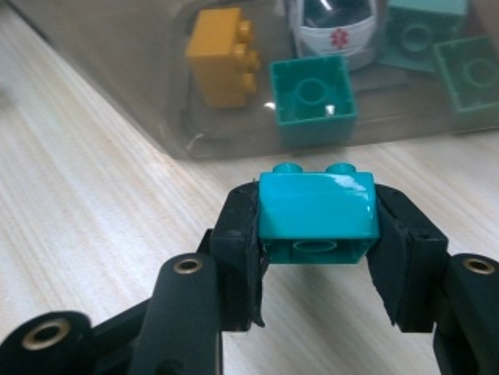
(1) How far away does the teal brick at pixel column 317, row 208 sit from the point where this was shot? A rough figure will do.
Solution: The teal brick at pixel column 317, row 208 sits about 8 cm away.
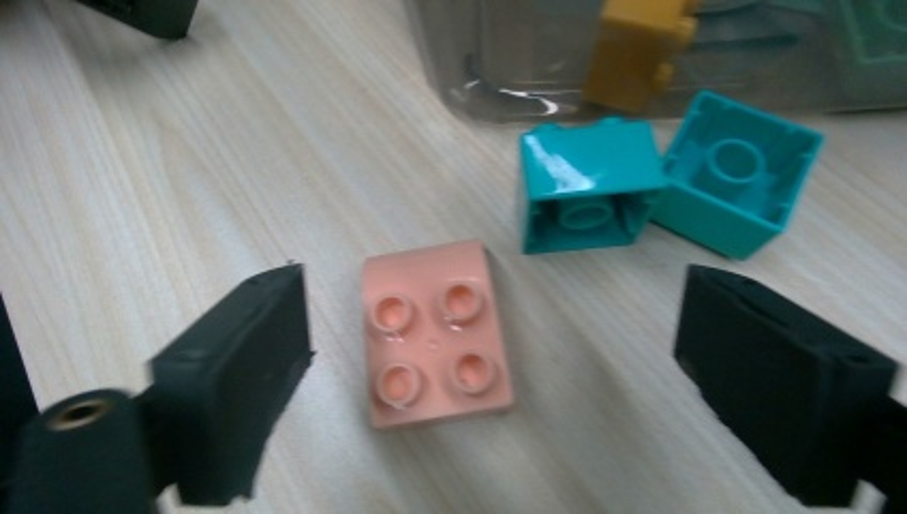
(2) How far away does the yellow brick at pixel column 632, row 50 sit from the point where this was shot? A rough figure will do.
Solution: The yellow brick at pixel column 632, row 50 sits about 12 cm away.
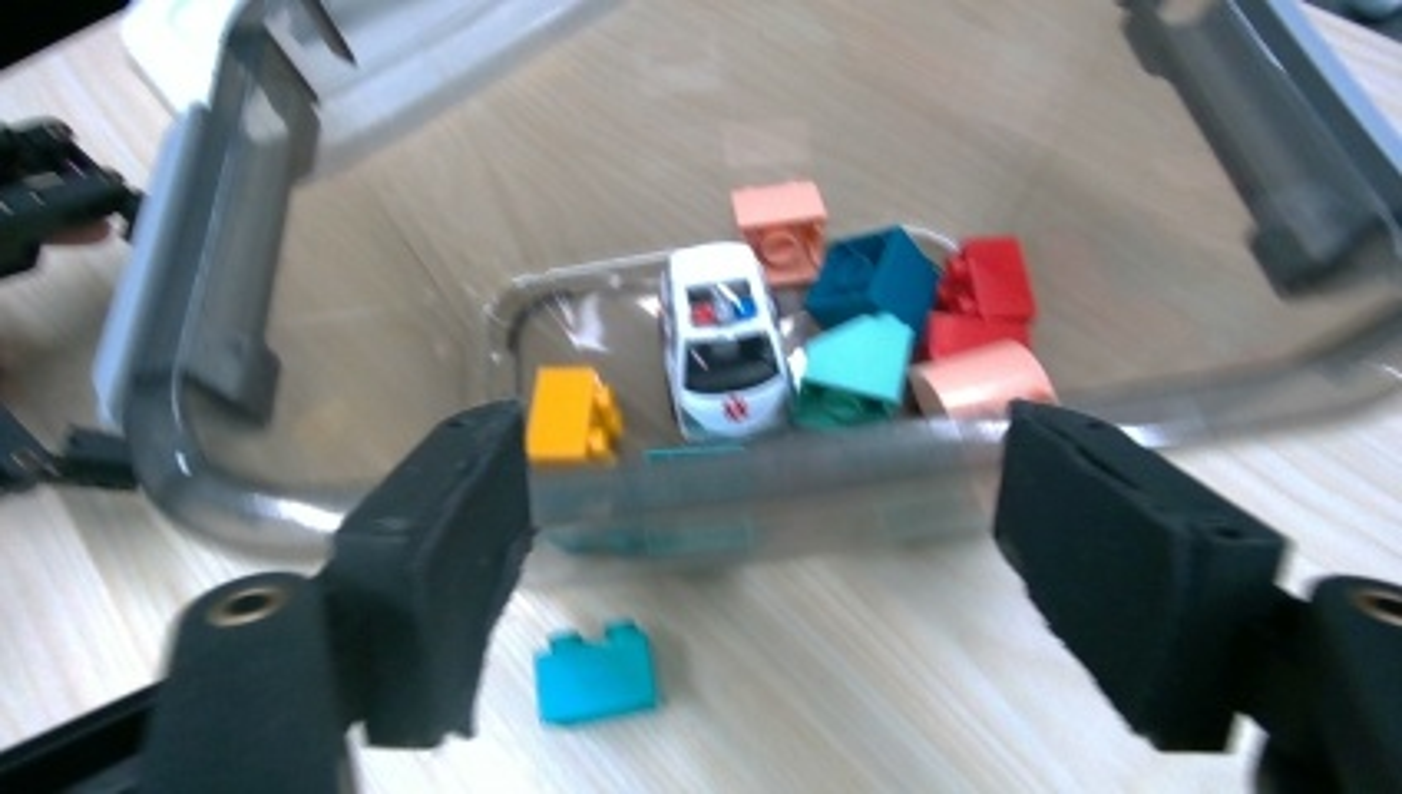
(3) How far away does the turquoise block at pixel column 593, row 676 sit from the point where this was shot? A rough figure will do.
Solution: The turquoise block at pixel column 593, row 676 sits about 19 cm away.
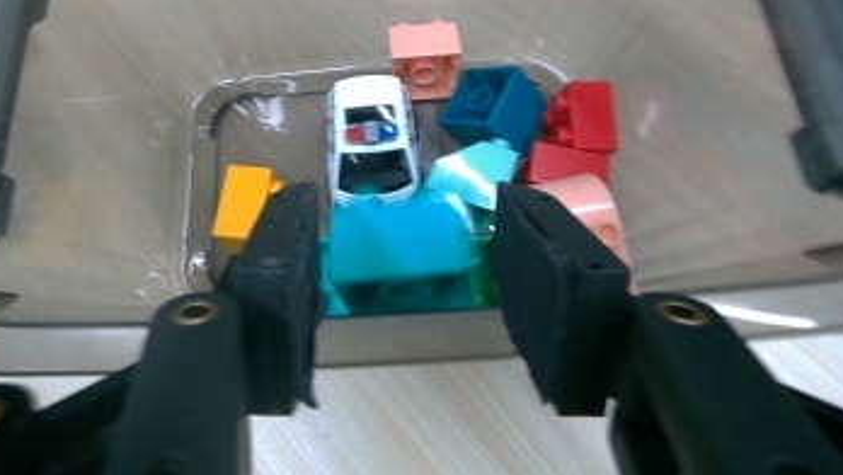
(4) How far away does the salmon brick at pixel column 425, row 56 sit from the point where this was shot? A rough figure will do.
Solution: The salmon brick at pixel column 425, row 56 sits about 24 cm away.
